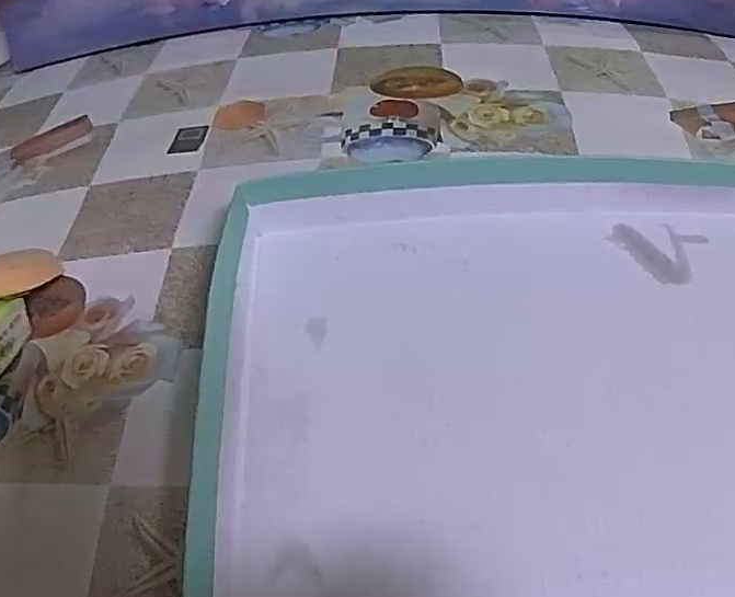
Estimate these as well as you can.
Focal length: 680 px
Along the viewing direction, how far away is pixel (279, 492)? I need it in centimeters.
In this image, the depth of pixel (279, 492) is roughly 22.0 centimeters.
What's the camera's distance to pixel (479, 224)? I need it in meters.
Relative to the camera, pixel (479, 224) sits at a depth of 0.298 meters.
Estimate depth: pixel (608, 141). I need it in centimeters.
Pixel (608, 141) appears at a camera distance of 33.8 centimeters.
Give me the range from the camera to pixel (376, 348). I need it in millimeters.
From where the picture was taken, pixel (376, 348) is about 257 millimeters away.
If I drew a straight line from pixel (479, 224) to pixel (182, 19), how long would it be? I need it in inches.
The direct distance between pixel (479, 224) and pixel (182, 19) works out to 12.1 inches.
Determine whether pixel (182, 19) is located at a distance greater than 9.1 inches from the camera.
Yep
